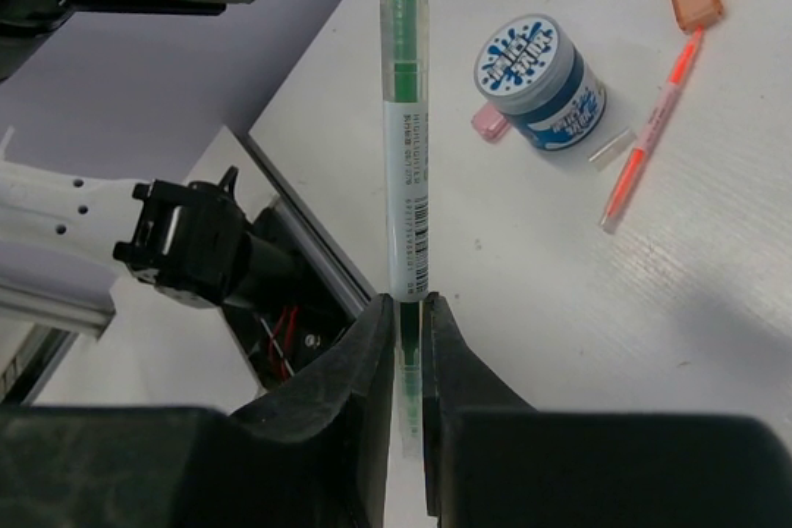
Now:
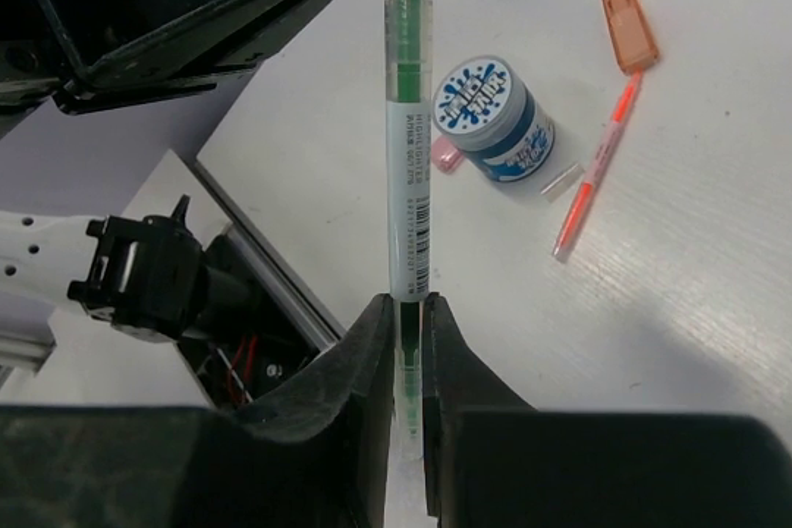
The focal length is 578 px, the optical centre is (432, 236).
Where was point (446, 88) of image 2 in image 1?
[490, 50]
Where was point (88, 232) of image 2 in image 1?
[134, 195]
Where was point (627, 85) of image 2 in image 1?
[686, 44]
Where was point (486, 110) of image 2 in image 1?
[530, 70]
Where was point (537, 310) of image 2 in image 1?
[581, 283]
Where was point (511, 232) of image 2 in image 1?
[556, 202]
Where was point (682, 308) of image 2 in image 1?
[740, 282]
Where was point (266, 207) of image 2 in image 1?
[312, 180]
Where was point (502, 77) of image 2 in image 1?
[548, 35]
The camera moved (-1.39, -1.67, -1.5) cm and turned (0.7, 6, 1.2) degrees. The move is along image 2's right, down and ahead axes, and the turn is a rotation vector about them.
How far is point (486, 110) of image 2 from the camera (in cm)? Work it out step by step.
Same point in image 1: (530, 70)
Lens distortion: small
Without the rotation = (530, 70) rotated by (-0.7, -6, -1.2) degrees = (465, 78)
Shift in y = 78 − 110 = -32 px
Pixels from centre = 78 − 236 = -158 px
Depth = (focal length × move down − pixels from centre × move ahead) ÷ shift = (578 × (-1.67) − (-158) × (-1.5)) ÷ (-32) = (-965.26 − 237) ÷ (-32) = -1202.26 ÷ (-32) = 37.6 cm
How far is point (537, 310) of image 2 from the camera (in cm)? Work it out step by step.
Same point in image 1: (581, 283)
Lens distortion: small
Without the rotation = (581, 283) rotated by (-0.7, -6, -1.2) degrees = (519, 287)
Shift in y = 287 − 310 = -23 px
Pixels from centre = 287 − 236 = 51 px
Depth = (focal length × move down − pixels from centre × move ahead) ÷ shift = (578 × (-1.67) − 51 × (-1.5)) ÷ (-23) = (-965.26 − (-76.5)) ÷ (-23) = -888.76 ÷ (-23) = 38.6 cm
